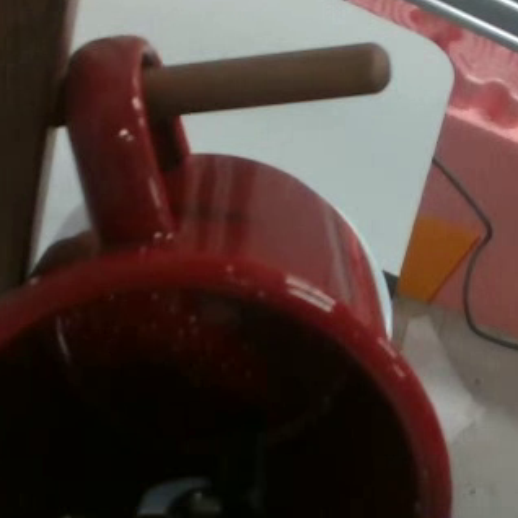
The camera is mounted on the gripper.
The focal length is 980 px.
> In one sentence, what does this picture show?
A close view of a glossy red mug with its handle looped over a round wooden peg.
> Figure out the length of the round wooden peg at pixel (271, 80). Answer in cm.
4.6 cm
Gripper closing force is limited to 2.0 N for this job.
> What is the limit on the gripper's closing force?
2.0 N
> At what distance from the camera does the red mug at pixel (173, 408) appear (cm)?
26.3 cm
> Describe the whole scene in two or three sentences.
A shiny red mug fills much of the view, its dark open mouth facing the camera and its handle hooked on a brown wooden peg. Behind it is a white panel with a rounded corner. On the right are a pink, bumpy-topped material, an orange patch and a thin dark cable.
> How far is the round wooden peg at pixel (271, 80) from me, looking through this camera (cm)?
18.0 cm
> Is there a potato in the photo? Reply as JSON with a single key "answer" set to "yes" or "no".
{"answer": "no"}
